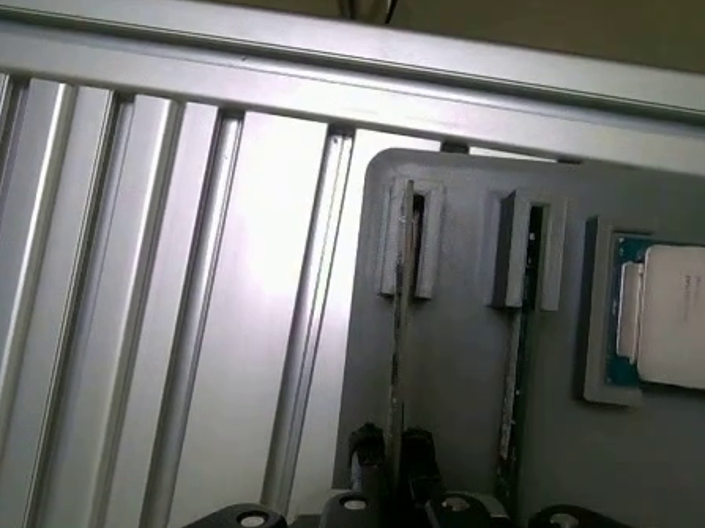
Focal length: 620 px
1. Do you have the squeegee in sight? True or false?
false
2. Give the 3D distance separating the surface at 554,440 and the surface at 358,483. In cm, please. Reply in plain English.
About 9.8 centimetres apart.
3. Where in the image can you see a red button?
I don't see any red button in this image.
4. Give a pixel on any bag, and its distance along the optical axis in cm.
I can't tell, because I don't see any bag.
5. At which pixel can you see a processor, and how far away, in cm?
702,319, 18.8 centimetres
6. Point to a grey holder, then give the depth in cm.
466,189, 20.6 centimetres
